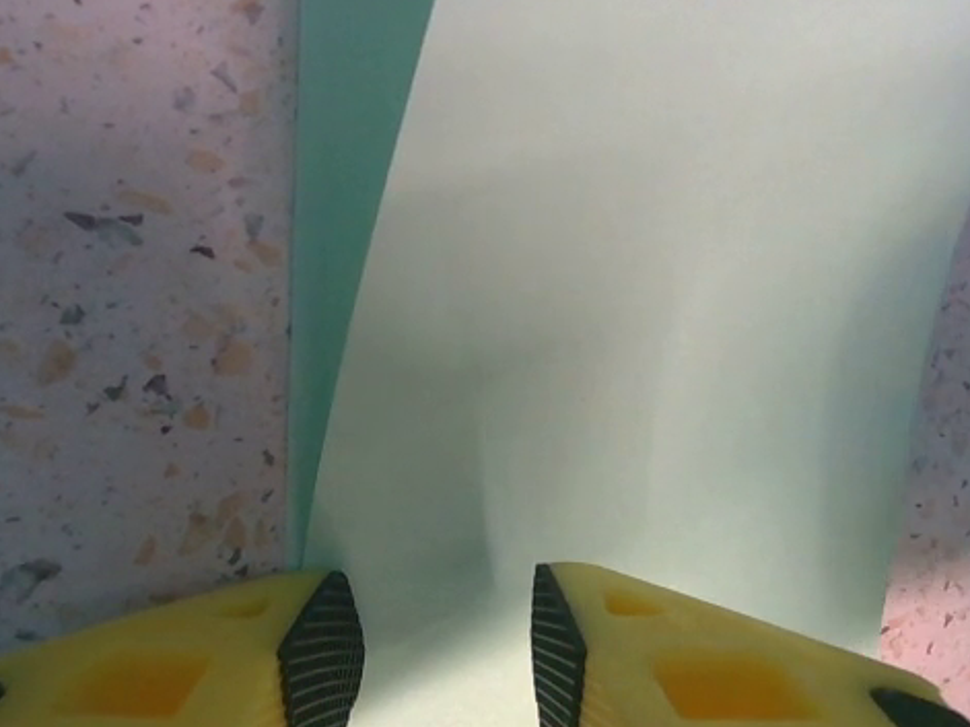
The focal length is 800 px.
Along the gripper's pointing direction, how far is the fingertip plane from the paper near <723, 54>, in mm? Approximately 35 millimetres.
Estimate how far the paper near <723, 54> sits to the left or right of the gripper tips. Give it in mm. It comes to 35 millimetres to the right.
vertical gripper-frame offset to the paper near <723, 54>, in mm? Go 56 millimetres up.
